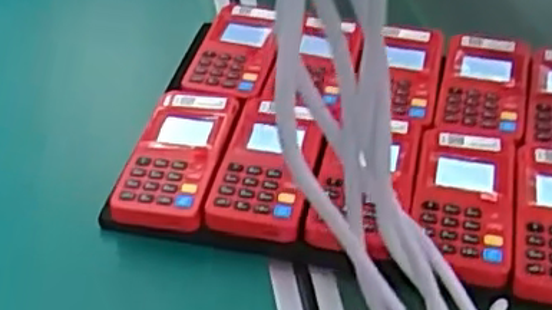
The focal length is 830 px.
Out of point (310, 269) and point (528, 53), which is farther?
point (528, 53)

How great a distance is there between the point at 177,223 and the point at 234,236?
0.126 ft

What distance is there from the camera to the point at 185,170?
1.776ft

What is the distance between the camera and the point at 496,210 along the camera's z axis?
50.0cm

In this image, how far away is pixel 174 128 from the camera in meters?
0.58

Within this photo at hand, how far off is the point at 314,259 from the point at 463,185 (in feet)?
0.33

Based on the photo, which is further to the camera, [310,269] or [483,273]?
[310,269]

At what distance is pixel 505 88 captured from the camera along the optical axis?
580 millimetres

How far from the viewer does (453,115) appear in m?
0.57

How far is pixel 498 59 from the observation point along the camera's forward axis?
599 mm

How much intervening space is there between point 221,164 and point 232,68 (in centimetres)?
10.3

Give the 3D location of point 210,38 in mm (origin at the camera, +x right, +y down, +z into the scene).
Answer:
(-51, -90, 640)

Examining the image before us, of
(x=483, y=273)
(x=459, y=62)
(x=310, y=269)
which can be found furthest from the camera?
(x=459, y=62)

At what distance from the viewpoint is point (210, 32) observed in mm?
640

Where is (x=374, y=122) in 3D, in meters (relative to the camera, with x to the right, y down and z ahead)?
(0.020, -0.007, 0.172)

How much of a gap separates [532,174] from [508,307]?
88 millimetres

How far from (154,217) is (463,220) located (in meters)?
0.19

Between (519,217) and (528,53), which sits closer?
(519,217)

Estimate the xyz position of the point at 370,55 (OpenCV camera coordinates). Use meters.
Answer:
(0.018, -0.019, 0.159)

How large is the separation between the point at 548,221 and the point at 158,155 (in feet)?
0.81

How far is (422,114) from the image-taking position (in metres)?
0.57

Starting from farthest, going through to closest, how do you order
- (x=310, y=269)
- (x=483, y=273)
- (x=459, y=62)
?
(x=459, y=62) > (x=310, y=269) > (x=483, y=273)

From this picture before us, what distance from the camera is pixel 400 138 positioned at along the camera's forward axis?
55.2 cm
